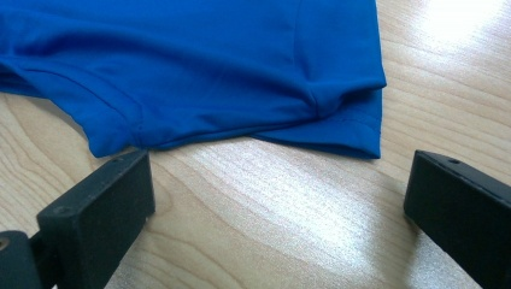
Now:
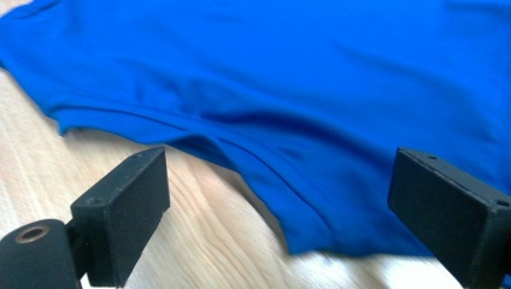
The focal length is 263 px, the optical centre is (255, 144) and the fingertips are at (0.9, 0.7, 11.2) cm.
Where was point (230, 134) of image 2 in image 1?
[45, 63]
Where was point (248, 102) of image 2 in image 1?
[60, 28]
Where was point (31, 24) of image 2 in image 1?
out of view
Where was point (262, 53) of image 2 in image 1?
out of view
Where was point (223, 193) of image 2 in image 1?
[42, 121]
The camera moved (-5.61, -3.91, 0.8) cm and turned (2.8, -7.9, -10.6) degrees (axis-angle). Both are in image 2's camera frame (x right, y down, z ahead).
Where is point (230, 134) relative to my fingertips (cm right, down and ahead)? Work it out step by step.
In image 1: (45, 63)
Lens distortion: small
With the camera's turn undone = (45, 63) rotated by (-2.8, 7.9, 10.6) degrees = (116, 53)
Disparity in x = 116 − 230 = -114 px
Pixels from centre = 116 − 255 = -139 px
Depth = (focal length × move right − pixels from centre × move ahead) ÷ disparity = (263 × (-5.61) − (-139) × 0.8) ÷ (-114) = (-1475.43 − (-111.2)) ÷ (-114) = -1364.23 ÷ (-114) = 12.0 cm
Right of the camera = (x − centre x) × depth ÷ focal length = (230 − 255) × 12.0 ÷ 263 = -1.1 cm
Down from the camera = (y − centre y) × depth ÷ focal length = (134 − 144) × 12.0 ÷ 263 = -0.5 cm
From the fingertips = (right, down, depth) − fingertips = (-1.1, -0.5, 12.0) − (0.9, 0.7, 11.2) = (-2.0, -1.2, 0.8) cm
Between the fingers? maybe
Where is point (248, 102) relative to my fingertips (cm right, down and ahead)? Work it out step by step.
In image 1: (60, 28)
Lens distortion: small
With the camera's turn undone = (60, 28) rotated by (-2.8, 7.9, 10.6) degrees = (135, 24)
Disparity in x = 135 − 248 = -113 px
Pixels from centre = 135 − 255 = -120 px
Depth = (focal length × move right − pixels from centre × move ahead) ÷ disparity = (263 × (-5.61) − (-120) × 0.8) ÷ (-113) = (-1475.43 − (-96)) ÷ (-113) = -1379.43 ÷ (-113) = 12.2 cm
Right of the camera = (x − centre x) × depth ÷ focal length = (248 − 255) × 12.2 ÷ 263 = -0.3 cm
Down from the camera = (y − centre y) × depth ÷ focal length = (102 − 144) × 12.2 ÷ 263 = -1.9 cm
From the fingertips = (right, down, depth) − fingertips = (-0.3, -1.9, 12.2) − (0.9, 0.7, 11.2) = (-1.2, -2.6, 1.0) cm
Between the fingers? no
